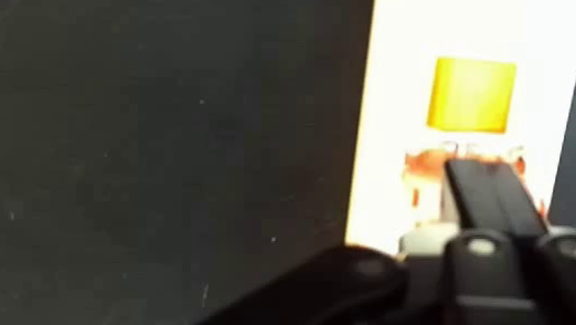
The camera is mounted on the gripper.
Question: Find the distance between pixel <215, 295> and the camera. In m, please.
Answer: 0.264

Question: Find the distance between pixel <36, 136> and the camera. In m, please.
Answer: 0.246

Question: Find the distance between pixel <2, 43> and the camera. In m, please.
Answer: 0.236

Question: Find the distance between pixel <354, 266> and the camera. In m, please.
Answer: 0.119

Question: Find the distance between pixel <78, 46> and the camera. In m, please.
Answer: 0.236

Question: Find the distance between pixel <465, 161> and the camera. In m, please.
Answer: 0.163

